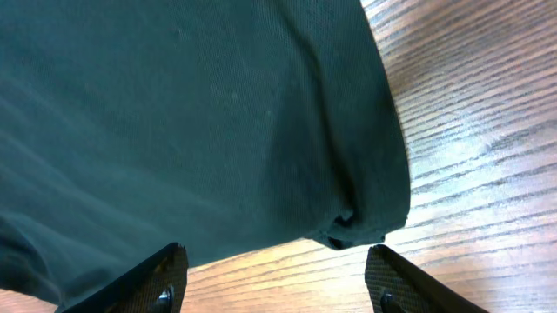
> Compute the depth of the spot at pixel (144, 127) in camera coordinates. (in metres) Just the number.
0.173
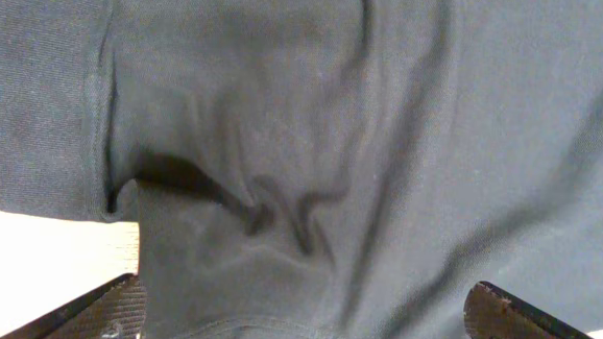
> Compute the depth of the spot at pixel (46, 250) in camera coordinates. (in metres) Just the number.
0.206
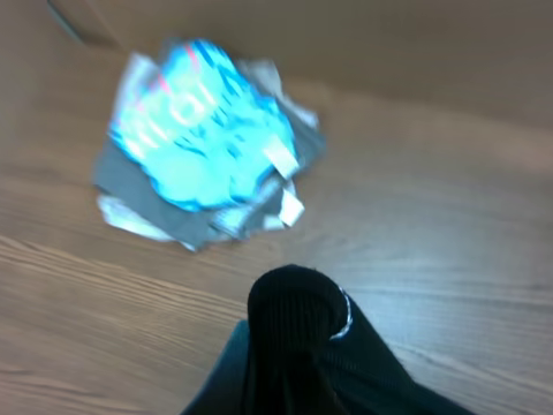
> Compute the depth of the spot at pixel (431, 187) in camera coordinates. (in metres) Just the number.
0.557
